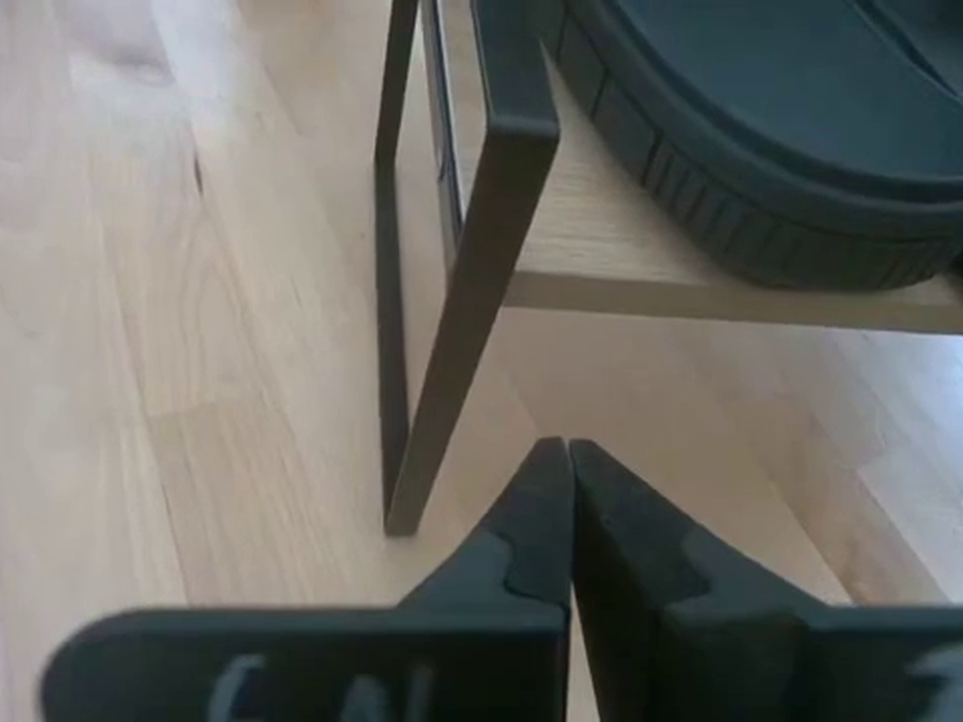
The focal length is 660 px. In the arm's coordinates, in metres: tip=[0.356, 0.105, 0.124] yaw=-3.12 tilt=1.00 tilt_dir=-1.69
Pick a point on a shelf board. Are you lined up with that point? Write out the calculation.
Shelf board: at (610, 261)
Spot straight below the gripper: (463, 656)
Gap right in the image ≈ 0.008 m
Gap up in the image ≈ 0.049 m
Image right, in the arm's axes = (cos(yaw), sin(yaw)) = (cos(-3.12), sin(-3.12)) = (-1.000, -0.022)
Image up, in the arm's axes = (-sin(yaw), cos(yaw)) = (0.022, -1.000)
Move = gap right * image right + gap up * image up = 0.008 * (-1.000, -0.022) + 0.049 * (0.022, -1.000) = (-0.007, -0.049) m
Target = tip + move = (0.356, 0.105) + (-0.007, -0.049) = (0.349, 0.056) m
Length of the move = sqrt((-0.007)^2 + (-0.049)^2) = 0.049 m
Lined up (within 0.02 m)? 0.049 >= 0.02, so no
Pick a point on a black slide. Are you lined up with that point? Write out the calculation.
Black slide: at (829, 171)
Spot straight below the gripper: (463, 656)
Gap right in the image ≈ 0.044 m
Gap up in the image ≈ 0.056 m
Image right, in the arm's axes = (cos(yaw), sin(yaw)) = (cos(-3.12), sin(-3.12)) = (-1.000, -0.022)
Image up, in the arm's axes = (-sin(yaw), cos(yaw)) = (0.022, -1.000)
Move = gap right * image right + gap up * image up = 0.044 * (-1.000, -0.022) + 0.056 * (0.022, -1.000) = (-0.043, -0.057) m
Target = tip + move = (0.356, 0.105) + (-0.043, -0.057) = (0.313, 0.048) m
Length of the move = sqrt((-0.043)^2 + (-0.057)^2) = 0.071 m
Lined up (within 0.02 m)? 0.071 >= 0.02, so no
